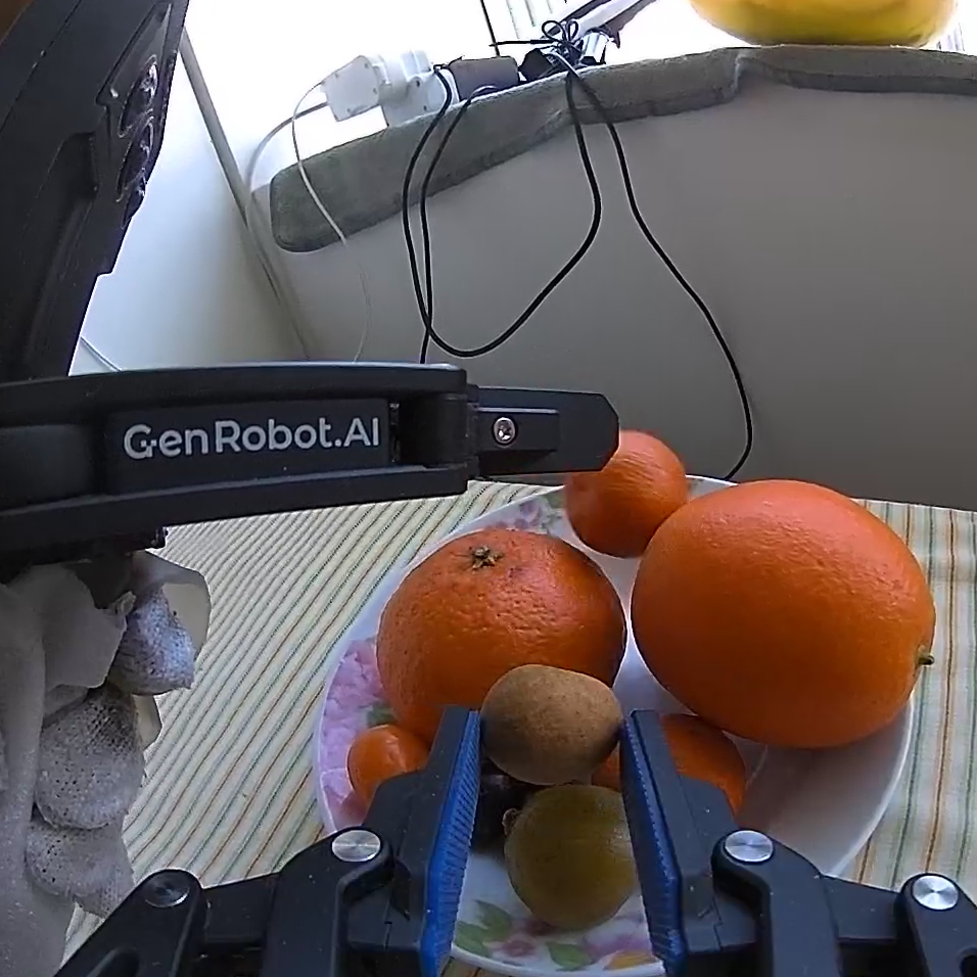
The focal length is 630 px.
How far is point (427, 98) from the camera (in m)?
0.39
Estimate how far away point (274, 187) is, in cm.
45.1
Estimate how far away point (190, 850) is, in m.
0.20
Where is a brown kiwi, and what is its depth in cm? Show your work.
Pixel: (553, 726)
Edge pixels: (535, 786), (561, 669)
Span in pixels = √((561 - 535)² + (786 - 669)²) = 120 px
Physical span ≈ 2.4 cm
Depth = focal length × physical span / span in pixels = 630 × 2.4 / 120 = 12.6 cm
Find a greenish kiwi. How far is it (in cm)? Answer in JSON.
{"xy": [569, 853], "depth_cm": 12.0}
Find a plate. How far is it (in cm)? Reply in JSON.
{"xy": [865, 812], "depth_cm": 12.3}
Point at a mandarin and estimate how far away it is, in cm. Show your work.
Pixel: (626, 496)
Edge pixels: (583, 541), (668, 446)
Span in pixels = √((668 - 583)² + (541 - 446)²) = 127 px
Physical span ≈ 3.8 cm
Depth = focal length × physical span / span in pixels = 630 × 3.8 / 127 = 18.9 cm
